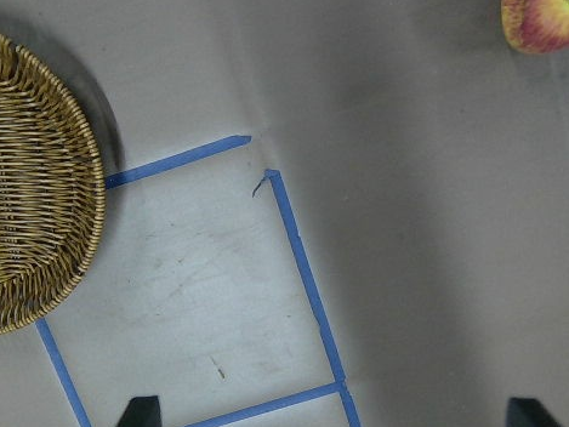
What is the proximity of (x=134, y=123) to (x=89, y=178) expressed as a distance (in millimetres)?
58

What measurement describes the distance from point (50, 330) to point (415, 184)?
336 mm

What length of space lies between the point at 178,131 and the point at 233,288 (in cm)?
13.9

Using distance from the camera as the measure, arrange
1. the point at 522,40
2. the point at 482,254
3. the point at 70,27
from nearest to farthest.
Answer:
the point at 522,40, the point at 70,27, the point at 482,254

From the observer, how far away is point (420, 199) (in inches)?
18.38

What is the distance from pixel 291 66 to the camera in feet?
1.46

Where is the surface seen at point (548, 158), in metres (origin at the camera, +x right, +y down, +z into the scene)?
(0.216, -0.045, 0.463)

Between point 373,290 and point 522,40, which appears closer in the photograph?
point 522,40

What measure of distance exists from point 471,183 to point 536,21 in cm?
13.3

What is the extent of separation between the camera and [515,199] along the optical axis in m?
0.47

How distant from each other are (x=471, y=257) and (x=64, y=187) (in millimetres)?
342

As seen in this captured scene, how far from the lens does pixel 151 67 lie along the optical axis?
44.4 cm

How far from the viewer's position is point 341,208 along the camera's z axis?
1.532 feet

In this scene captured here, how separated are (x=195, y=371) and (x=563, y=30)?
39.1 cm

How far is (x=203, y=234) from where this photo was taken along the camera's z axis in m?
0.47

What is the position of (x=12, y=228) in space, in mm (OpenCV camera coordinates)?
(-224, 13, 459)

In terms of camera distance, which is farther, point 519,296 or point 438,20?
point 519,296

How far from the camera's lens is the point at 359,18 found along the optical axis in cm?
44.1

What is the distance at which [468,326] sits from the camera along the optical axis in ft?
1.60

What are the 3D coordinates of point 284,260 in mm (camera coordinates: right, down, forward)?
(0, 40, 474)

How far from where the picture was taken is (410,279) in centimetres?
47.9

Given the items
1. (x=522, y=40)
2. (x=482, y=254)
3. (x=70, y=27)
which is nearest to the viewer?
(x=522, y=40)
